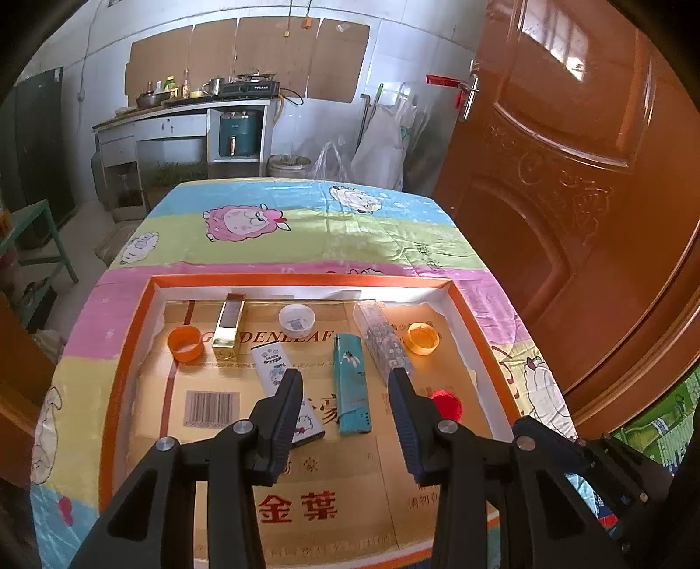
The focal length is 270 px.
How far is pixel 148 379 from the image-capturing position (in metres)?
0.159

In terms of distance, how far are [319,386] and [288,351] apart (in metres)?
0.039

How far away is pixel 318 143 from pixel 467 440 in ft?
6.543

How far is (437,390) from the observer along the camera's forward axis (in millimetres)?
205

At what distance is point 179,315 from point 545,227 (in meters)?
0.687

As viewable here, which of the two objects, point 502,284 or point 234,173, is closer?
point 502,284

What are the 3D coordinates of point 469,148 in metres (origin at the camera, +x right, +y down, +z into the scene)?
(0.395, -0.512, 0.698)

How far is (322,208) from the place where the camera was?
0.395 m

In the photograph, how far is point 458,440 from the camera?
0.070 meters

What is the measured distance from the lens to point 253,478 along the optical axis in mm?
65

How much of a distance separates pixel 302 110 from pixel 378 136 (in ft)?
2.336

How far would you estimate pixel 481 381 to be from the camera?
0.703 ft

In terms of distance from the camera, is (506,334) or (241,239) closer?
(506,334)

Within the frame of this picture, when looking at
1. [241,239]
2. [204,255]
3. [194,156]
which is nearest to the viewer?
[204,255]

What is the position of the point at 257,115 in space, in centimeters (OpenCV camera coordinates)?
(-51.4, -108.1, 117.9)

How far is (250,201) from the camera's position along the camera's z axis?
386mm

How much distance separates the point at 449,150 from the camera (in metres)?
0.804
